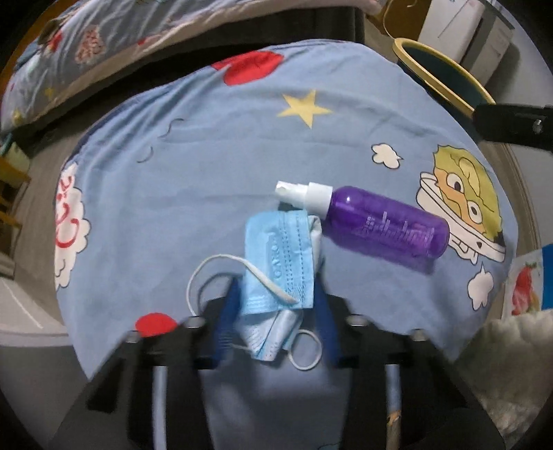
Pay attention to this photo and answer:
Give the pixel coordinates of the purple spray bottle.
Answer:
(384, 225)

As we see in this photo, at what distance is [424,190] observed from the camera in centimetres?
15.5

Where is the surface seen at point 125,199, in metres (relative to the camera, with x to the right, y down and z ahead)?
(-0.133, -0.026, 0.152)

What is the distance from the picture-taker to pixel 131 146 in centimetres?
17.0

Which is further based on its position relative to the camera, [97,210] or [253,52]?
[253,52]

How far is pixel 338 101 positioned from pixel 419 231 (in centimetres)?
15.3

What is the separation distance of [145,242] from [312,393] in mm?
162

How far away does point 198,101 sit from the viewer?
184 mm

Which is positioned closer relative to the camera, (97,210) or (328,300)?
(328,300)

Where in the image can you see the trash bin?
(439, 80)

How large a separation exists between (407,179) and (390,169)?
1.8cm

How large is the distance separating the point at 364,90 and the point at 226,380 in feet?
1.003

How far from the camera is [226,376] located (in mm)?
112

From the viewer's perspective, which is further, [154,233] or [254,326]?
[154,233]

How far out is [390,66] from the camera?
8.50 inches

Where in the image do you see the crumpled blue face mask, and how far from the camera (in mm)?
(280,262), 113 mm

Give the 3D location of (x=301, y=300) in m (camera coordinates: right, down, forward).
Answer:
(0.013, 0.038, 0.107)

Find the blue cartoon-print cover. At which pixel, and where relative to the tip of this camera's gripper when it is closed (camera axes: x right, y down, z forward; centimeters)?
[221,148], offset (-4.7, -10.3, 3.8)

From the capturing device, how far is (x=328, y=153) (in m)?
0.167

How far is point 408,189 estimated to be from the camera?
15.6 cm

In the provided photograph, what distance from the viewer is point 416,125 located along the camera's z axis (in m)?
0.178
